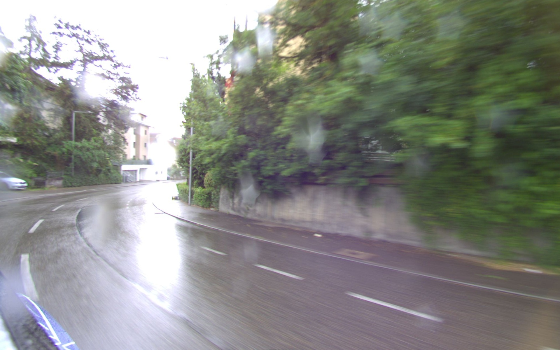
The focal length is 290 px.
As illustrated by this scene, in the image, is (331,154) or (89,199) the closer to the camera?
(331,154)

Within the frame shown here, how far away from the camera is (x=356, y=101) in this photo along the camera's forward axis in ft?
20.1

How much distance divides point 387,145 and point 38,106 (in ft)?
119

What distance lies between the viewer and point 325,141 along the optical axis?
8.09 metres

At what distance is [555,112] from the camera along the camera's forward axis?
414cm

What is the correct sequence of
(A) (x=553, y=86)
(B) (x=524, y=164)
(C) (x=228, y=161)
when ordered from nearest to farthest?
(A) (x=553, y=86) → (B) (x=524, y=164) → (C) (x=228, y=161)

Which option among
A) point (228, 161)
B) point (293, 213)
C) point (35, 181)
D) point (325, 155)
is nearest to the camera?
point (325, 155)

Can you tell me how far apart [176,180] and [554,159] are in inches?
1055

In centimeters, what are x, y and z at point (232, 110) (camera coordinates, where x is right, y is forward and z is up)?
(-155, 1048, 223)

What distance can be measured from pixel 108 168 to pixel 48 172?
14702 millimetres

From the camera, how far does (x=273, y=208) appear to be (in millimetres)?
10172

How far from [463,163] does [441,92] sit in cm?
152

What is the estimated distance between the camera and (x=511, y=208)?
202 inches

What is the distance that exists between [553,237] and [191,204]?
13.9m

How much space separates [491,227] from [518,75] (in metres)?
2.62

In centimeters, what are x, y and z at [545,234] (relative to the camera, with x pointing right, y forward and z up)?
(463, 499, -101)

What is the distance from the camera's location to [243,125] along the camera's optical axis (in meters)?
11.2

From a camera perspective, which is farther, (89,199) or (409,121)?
(89,199)

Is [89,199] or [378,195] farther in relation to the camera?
[89,199]

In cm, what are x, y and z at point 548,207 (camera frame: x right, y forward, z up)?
(436, 465, -51)

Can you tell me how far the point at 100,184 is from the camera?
111 feet

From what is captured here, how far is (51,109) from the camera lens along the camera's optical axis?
124 feet

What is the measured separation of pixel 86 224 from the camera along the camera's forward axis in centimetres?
914
